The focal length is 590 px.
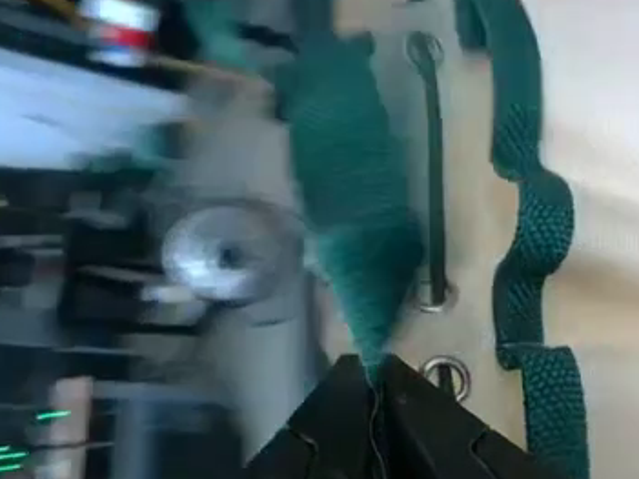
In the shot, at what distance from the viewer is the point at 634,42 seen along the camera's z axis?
0.884ft

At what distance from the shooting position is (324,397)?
0.083 meters

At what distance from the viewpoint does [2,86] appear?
3786 mm

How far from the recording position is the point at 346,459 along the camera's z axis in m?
0.065

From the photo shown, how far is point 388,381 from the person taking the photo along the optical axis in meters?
0.091

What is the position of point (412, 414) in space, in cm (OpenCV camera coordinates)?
(1.2, 2.4, 7.8)

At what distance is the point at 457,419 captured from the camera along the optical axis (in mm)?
77

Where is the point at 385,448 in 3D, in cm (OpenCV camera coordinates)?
(1.0, 3.1, 8.5)

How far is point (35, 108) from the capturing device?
3.846 meters

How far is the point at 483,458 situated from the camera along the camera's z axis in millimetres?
66

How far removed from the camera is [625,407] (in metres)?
0.237

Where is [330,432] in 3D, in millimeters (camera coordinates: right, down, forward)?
(1, 24, 72)
